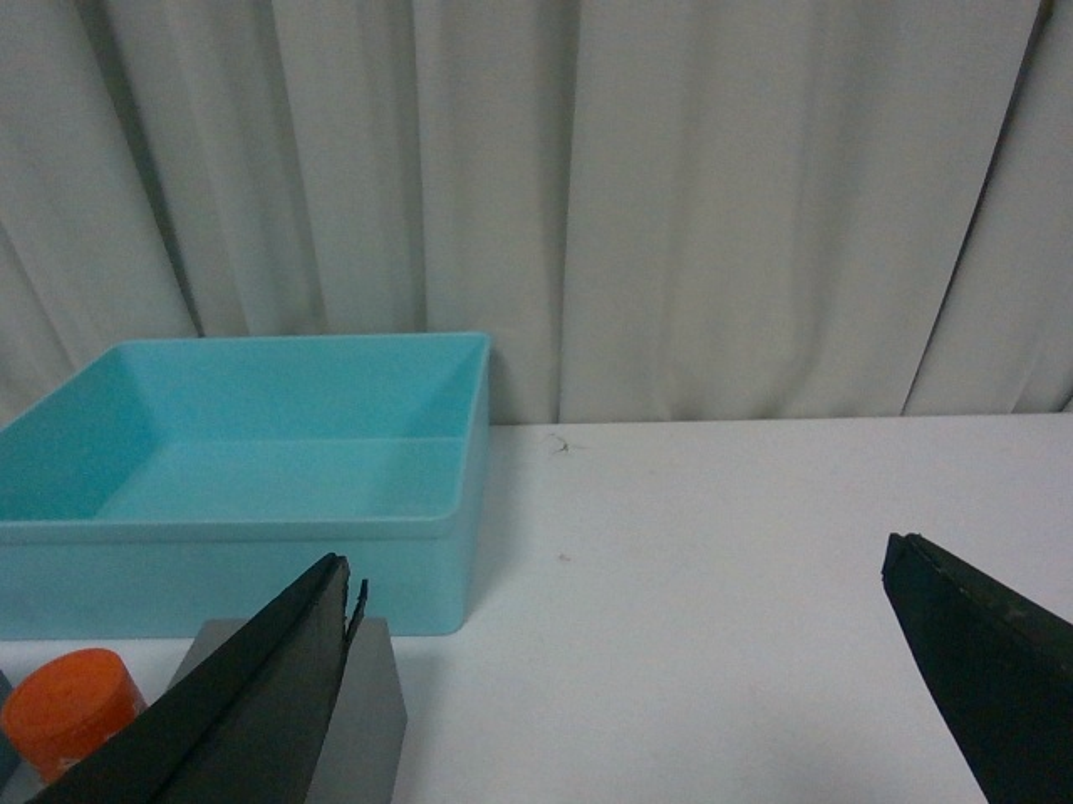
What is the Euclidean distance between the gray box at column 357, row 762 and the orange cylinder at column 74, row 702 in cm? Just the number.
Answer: 12.6
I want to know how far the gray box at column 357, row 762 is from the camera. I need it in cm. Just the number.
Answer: 27.5
